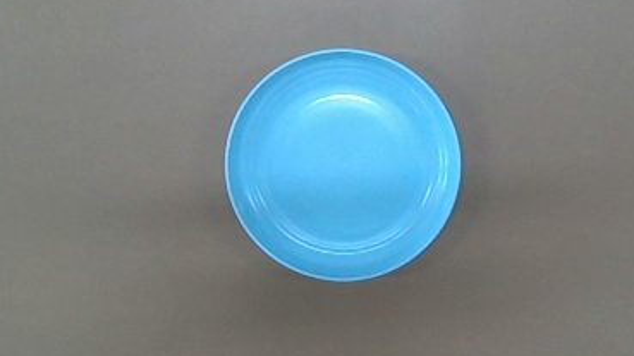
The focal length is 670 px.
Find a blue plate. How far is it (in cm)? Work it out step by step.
Location: (341, 167)
Endpoints: (224, 165), (461, 165)
Size in pixels = 461 - 224 = 237 px
Physical size ≈ 19.9 cm
Depth = focal length * physical size / size in pixels = 670 * 19.9 / 237 = 56.3 cm
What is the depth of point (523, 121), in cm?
57.7
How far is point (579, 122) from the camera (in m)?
0.577
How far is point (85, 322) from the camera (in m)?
0.606
